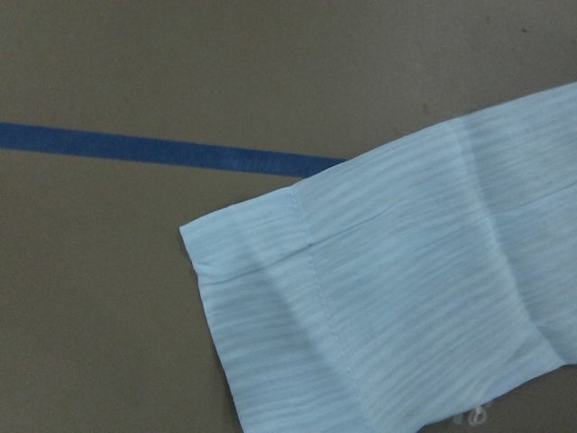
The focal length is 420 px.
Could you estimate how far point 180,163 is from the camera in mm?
164

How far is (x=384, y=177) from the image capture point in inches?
7.09

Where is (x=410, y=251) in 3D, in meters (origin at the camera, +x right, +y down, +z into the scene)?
(0.052, 0.014, 0.180)

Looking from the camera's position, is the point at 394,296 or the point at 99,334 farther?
the point at 394,296

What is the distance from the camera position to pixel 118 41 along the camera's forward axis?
0.531 feet

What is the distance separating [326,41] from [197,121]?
6.6cm

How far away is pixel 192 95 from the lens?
16.6 cm

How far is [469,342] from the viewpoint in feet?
0.600

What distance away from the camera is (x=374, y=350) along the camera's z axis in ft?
0.568

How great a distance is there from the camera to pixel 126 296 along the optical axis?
0.156 m

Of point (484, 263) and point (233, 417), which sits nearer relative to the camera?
point (233, 417)

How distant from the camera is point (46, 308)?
5.92 inches

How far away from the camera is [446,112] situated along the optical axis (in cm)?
19.0

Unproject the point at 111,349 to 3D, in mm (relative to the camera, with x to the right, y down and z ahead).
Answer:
(-65, 48, 154)

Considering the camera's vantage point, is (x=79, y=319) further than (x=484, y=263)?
No

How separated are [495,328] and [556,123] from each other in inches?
4.06

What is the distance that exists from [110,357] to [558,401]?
0.197 m

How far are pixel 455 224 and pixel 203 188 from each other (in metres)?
0.110

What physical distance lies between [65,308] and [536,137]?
216 millimetres

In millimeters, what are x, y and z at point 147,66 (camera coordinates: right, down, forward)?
(-55, -60, 163)

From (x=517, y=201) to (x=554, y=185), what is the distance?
2.2 centimetres
